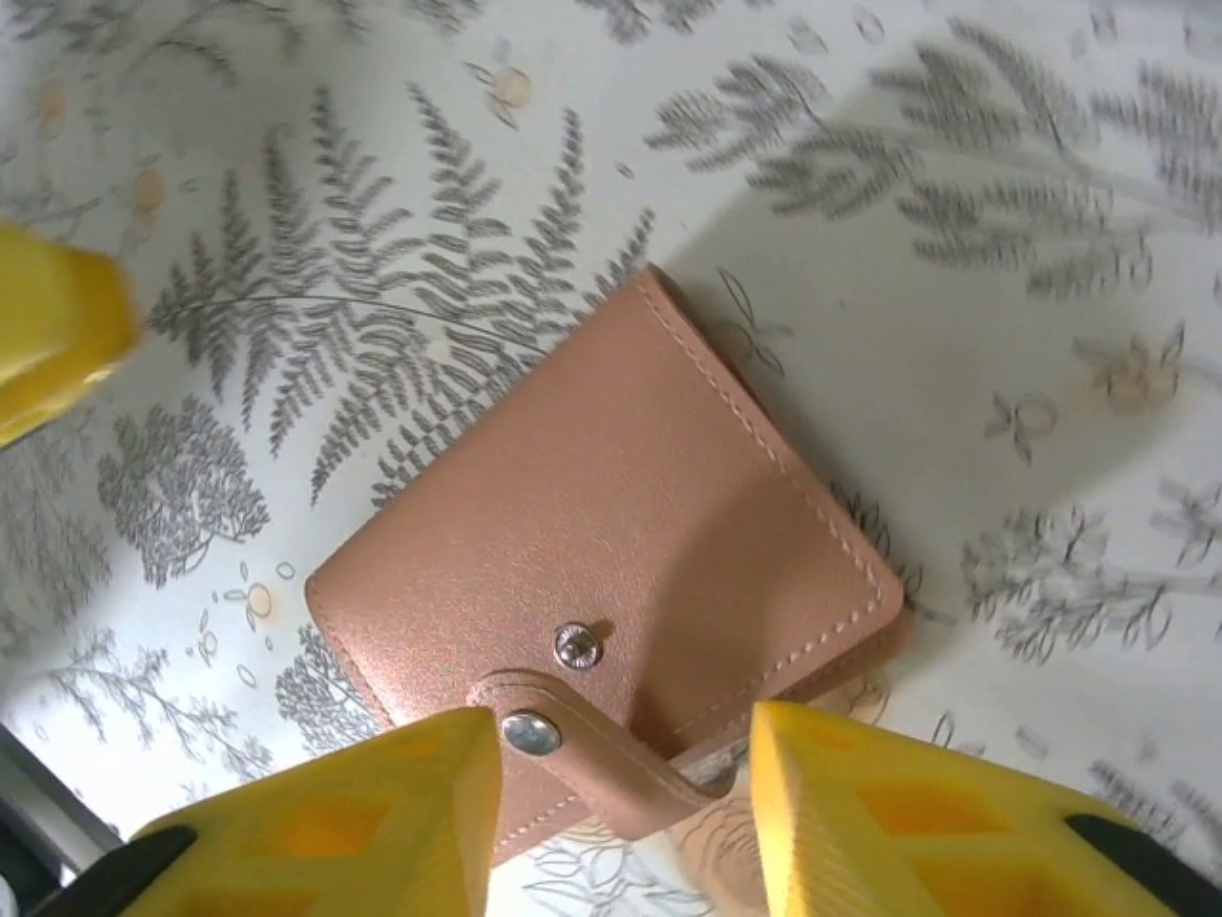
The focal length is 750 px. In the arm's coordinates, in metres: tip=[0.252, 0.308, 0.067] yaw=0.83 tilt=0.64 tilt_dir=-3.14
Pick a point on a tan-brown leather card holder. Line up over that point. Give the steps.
Tan-brown leather card holder: pixel (625, 501)
Where the gripper would land: (713, 676)
Offset right in the image: about -0.014 m
Offset up in the image: about 0.029 m
Image right, in the arm's axes = (cos(yaw), sin(yaw)) = (cos(0.83), sin(0.83)) = (0.675, 0.738)
Image up, in the arm's axes = (-sin(yaw), cos(yaw)) = (-0.738, 0.675)
Move = offset right * image right + offset up * image up = -0.014 * (0.675, 0.738) + 0.029 * (-0.738, 0.675) = (-0.031, 0.009) m
Target = tip + move = (0.252, 0.308) + (-0.031, 0.009) = (0.221, 0.317) m
Length of the move = sqrt((-0.031)^2 + 0.009^2) = 0.032 m
Already lined up (within 0.02 m)? 0.032 >= 0.02, so no
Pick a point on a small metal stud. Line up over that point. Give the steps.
Small metal stud: pixel (527, 730)
Where the gripper would land: (713, 676)
Offset right in the image: about -0.027 m
Offset up in the image: about -0.008 m
Image right, in the arm's axes = (cos(yaw), sin(yaw)) = (cos(0.83), sin(0.83)) = (0.675, 0.738)
Image up, in the arm's axes = (-sin(yaw), cos(yaw)) = (-0.738, 0.675)
Move = offset right * image right + offset up * image up = -0.027 * (0.675, 0.738) + (-0.008) * (-0.738, 0.675) = (-0.012, -0.025) m
Target = tip + move = (0.252, 0.308) + (-0.012, -0.025) = (0.240, 0.283) m
Length of the move = sqrt((-0.012)^2 + (-0.025)^2) = 0.028 m
Already lined up (within 0.02 m)? 0.028 >= 0.02, so no
